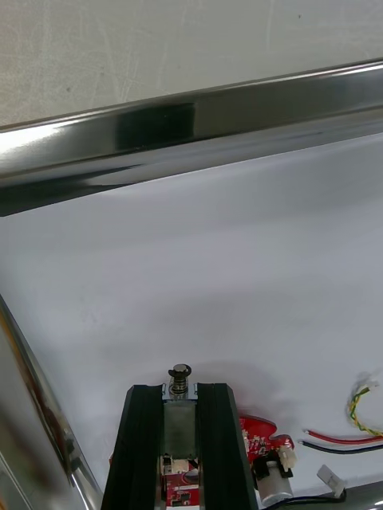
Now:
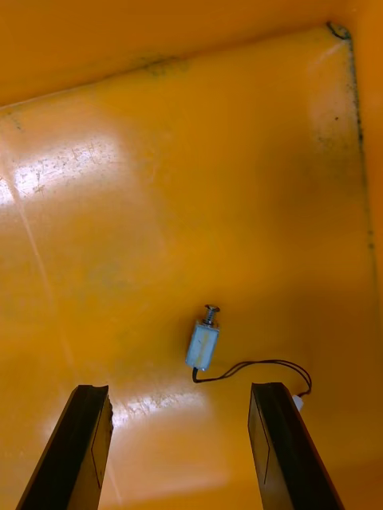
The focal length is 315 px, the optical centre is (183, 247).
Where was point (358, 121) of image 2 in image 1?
out of view
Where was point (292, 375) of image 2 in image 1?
out of view
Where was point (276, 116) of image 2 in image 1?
out of view
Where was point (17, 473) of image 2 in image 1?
out of view
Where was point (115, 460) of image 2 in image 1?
out of view
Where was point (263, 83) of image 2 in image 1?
out of view
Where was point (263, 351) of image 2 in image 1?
out of view
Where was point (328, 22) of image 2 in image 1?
out of view
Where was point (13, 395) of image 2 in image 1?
out of view
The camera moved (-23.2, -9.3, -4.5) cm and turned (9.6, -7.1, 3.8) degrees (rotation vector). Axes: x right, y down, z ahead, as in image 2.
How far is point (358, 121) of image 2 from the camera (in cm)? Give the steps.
Same point in image 1: out of view, so can't triangulate
Depth by eye ≈ 13.3 cm
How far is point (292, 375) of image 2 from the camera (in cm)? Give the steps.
Same point in image 1: out of view, so can't triangulate
Depth by eye ≈ 15.7 cm
